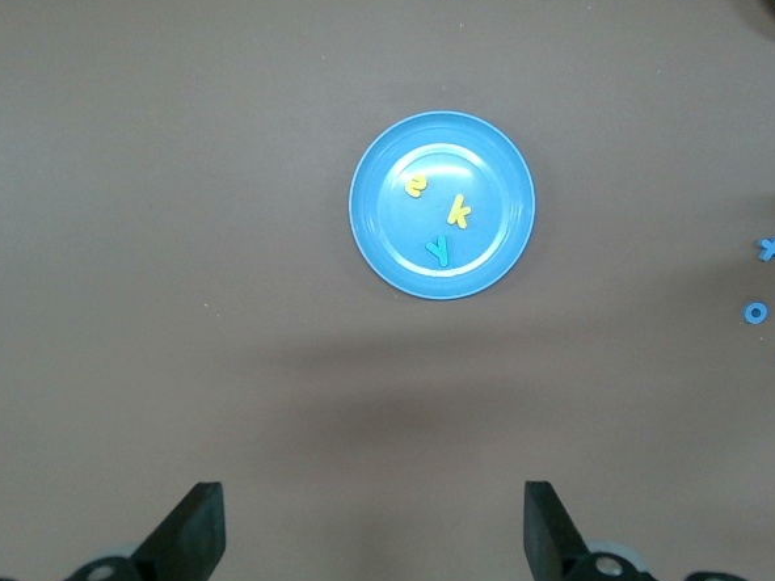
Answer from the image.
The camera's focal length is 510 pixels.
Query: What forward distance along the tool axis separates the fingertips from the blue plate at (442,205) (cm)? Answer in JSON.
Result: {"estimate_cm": 40.6}
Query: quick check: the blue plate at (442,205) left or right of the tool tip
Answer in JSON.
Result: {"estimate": "right"}
